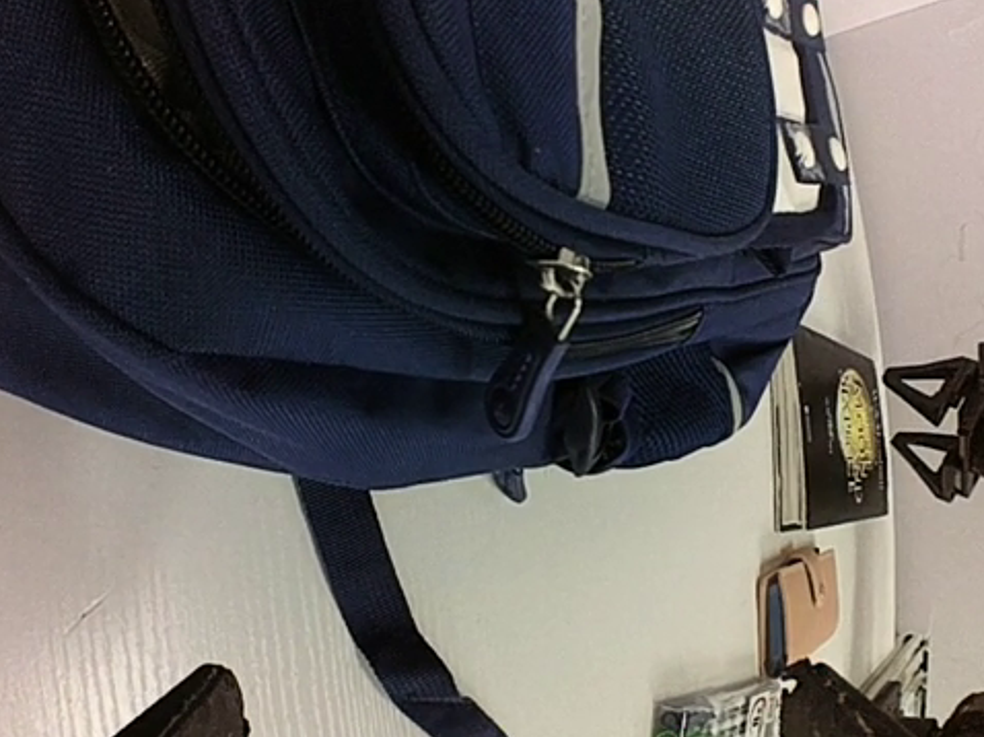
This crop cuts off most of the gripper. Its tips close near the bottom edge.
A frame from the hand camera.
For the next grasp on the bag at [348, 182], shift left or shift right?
left

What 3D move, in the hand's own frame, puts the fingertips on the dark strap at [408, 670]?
1.6 inches to the left / 4.3 inches down / 3.6 inches forward

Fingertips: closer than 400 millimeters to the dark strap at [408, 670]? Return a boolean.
true

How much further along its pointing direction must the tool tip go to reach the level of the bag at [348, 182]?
1.4 inches

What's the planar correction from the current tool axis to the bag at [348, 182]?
1.0 inches to the left / 2.6 inches up

